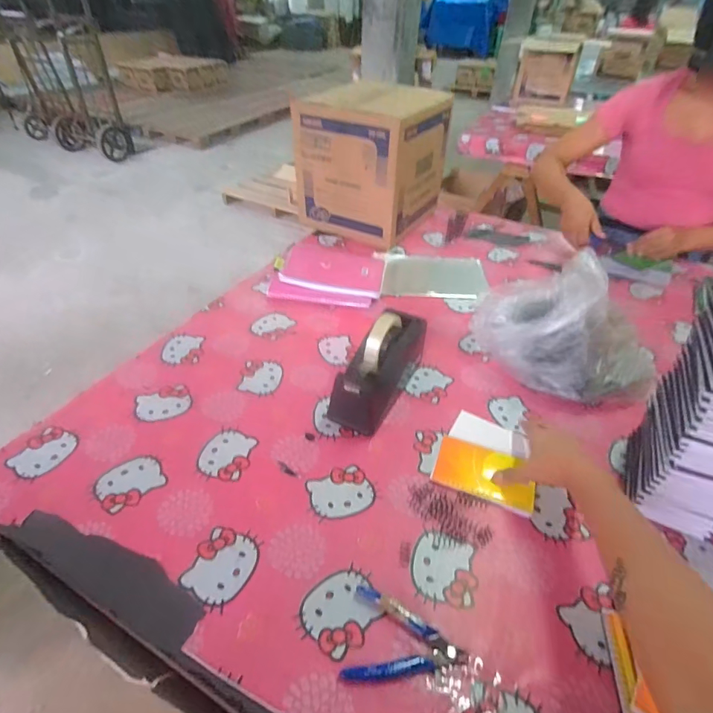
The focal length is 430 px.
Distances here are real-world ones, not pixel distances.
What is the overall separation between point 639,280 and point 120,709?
1700 millimetres

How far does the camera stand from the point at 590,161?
6.244 ft

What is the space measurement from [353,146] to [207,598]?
0.942m

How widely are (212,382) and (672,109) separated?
4.031 ft

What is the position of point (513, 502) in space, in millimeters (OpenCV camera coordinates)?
(206, 191, 567)

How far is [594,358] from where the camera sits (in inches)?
26.41

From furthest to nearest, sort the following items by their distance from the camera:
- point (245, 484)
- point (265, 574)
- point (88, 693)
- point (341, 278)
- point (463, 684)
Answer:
point (88, 693) > point (341, 278) > point (245, 484) > point (265, 574) > point (463, 684)

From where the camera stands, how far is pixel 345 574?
0.494m

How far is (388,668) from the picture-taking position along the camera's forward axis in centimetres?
42.3

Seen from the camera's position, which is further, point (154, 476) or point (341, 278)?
point (341, 278)

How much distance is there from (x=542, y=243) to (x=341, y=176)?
22.06 inches

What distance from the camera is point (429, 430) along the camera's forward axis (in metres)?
0.659

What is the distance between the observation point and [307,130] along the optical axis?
1.040 meters

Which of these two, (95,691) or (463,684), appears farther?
(95,691)

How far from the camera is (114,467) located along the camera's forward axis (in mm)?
594

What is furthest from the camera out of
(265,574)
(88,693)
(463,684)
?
(88,693)

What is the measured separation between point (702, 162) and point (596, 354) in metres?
0.773

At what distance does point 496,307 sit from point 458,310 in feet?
0.517

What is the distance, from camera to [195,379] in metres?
0.730

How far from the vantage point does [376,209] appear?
106.8 cm

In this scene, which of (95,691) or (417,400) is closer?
(417,400)

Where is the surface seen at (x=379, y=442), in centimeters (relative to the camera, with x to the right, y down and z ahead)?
(3.4, 12.7, 63.9)

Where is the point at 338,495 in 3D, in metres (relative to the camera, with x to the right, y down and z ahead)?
(-0.024, 0.183, 0.570)
